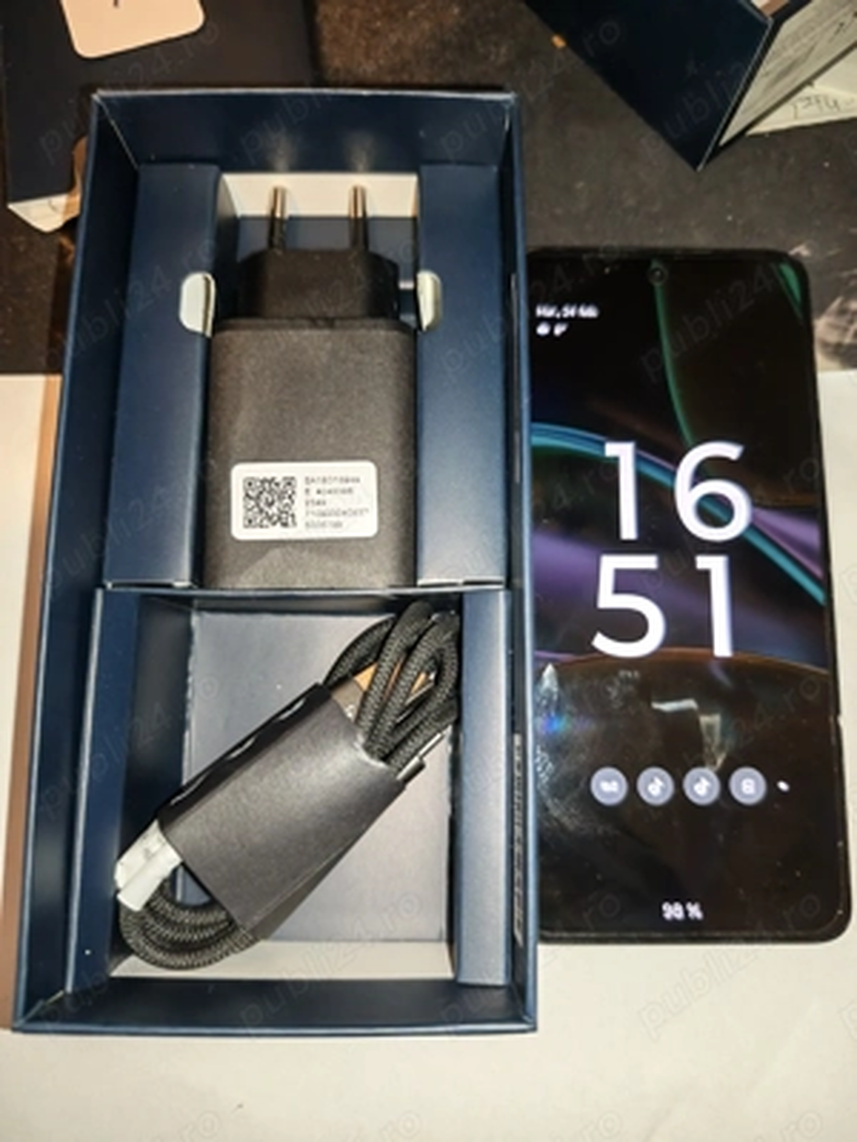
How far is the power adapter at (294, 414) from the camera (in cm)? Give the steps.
Edge pixels: (279, 187), (277, 587)
Real span parallel to the image plane ≈ 8.6 cm
Span in the image = √((279 - 277)² + (587 - 187)²) = 400 px
Focal length ≈ 760 px
Depth = focal length × real span / span in the image = 760 × 8.6 / 400 = 16.3 cm
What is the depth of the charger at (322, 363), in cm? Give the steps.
Edge pixels: (279, 187), (277, 587)
Real span parallel to the image plane ≈ 8.6 cm
Span in the image = √((279 - 277)² + (587 - 187)²) = 400 px
Depth = focal length × real span / span in the image = 760 × 8.6 / 400 = 16.3 cm
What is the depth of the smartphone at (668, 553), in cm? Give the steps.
Edge pixels: (681, 251), (694, 941)
Real span parallel to the image plane ≈ 16.3 cm
Span in the image = √((694 - 681)² + (941 - 251)²) = 690 px
Depth = focal length × real span / span in the image = 760 × 16.3 / 690 = 18.0 cm
